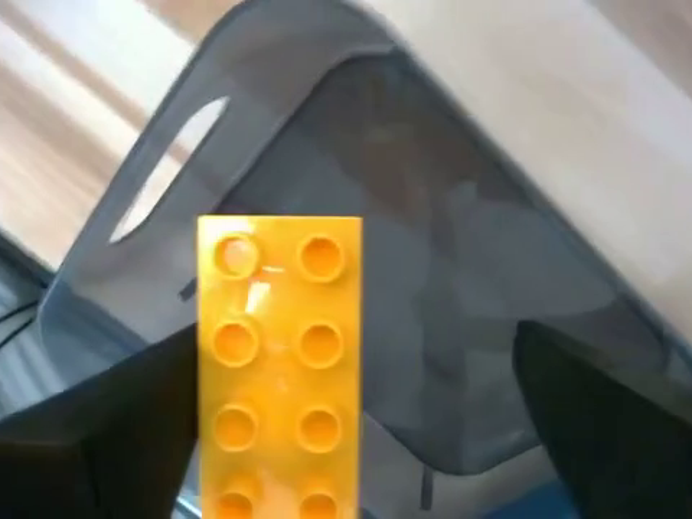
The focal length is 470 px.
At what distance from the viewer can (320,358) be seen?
0.287 feet

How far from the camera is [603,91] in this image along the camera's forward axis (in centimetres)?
15.6

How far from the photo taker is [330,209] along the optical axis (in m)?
0.194

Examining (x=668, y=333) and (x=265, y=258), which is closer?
(x=265, y=258)

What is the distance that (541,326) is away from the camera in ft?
0.343

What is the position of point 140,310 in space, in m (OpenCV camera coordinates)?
(-0.108, 0.027, 0.240)

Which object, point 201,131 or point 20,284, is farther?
point 20,284

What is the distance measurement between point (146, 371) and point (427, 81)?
0.135 m

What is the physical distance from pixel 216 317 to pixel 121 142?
146 mm

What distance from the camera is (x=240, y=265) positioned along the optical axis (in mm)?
88

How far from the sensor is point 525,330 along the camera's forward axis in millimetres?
105

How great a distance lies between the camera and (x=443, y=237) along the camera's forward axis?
0.189 m

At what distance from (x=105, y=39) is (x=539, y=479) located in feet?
0.908

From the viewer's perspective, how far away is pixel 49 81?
0.193 m

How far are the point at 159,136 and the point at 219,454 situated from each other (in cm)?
15.0

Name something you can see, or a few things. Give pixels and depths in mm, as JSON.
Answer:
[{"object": "grey tray", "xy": [462, 317], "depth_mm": 203}, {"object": "yellow-orange block", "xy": [281, 359], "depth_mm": 88}]

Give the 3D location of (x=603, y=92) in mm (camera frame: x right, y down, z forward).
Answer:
(83, -54, 156)

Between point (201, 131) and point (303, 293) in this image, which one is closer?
point (303, 293)
